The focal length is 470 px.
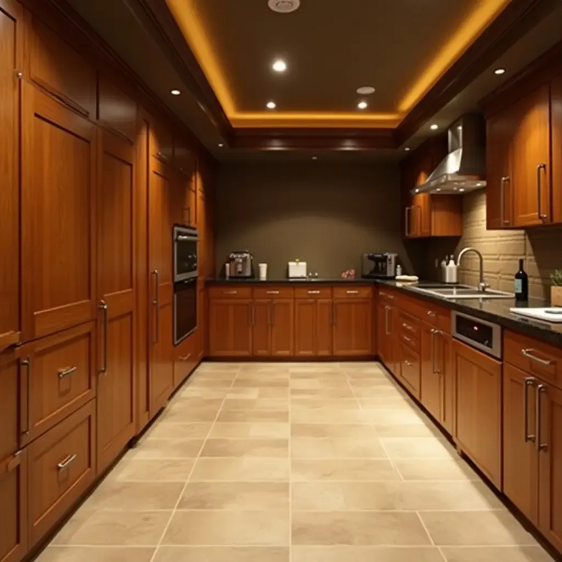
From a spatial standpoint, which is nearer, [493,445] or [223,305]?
[493,445]

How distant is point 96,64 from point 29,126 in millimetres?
804

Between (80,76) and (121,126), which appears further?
(121,126)

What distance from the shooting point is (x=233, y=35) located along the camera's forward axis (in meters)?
3.04

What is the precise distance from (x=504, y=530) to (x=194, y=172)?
12.5ft

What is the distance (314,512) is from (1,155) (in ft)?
6.39

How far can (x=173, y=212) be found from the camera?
383 centimetres

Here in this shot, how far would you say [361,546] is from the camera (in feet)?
6.30

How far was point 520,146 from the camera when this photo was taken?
2828 millimetres

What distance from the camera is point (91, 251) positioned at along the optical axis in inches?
89.2

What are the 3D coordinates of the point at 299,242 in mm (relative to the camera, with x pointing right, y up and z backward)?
(235, 487, -6000)

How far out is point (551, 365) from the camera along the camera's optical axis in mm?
1775

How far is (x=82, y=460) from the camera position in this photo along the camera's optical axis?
86.6 inches

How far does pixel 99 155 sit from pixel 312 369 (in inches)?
134

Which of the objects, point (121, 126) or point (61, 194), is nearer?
point (61, 194)

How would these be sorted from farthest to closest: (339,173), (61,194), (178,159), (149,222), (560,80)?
(339,173), (178,159), (149,222), (560,80), (61,194)

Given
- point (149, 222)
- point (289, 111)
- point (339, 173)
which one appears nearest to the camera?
point (149, 222)

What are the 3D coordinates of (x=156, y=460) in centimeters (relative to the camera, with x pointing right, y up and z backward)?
(-73, -105, -276)

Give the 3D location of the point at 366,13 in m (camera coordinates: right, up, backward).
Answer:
(0.50, 1.56, -2.74)

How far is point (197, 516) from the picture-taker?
2154mm

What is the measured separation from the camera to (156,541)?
195 cm

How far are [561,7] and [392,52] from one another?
136cm

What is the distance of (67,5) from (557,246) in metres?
2.99
